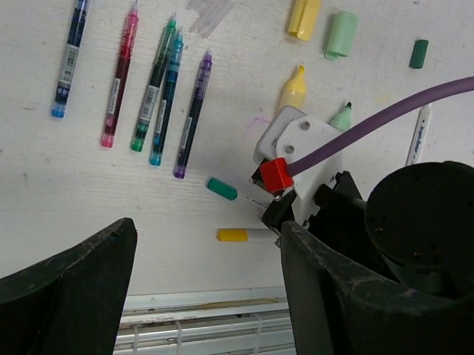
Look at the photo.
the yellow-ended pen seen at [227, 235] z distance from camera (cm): 38
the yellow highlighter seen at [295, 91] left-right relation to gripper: right
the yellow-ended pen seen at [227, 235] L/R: right
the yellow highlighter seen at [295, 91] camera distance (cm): 36
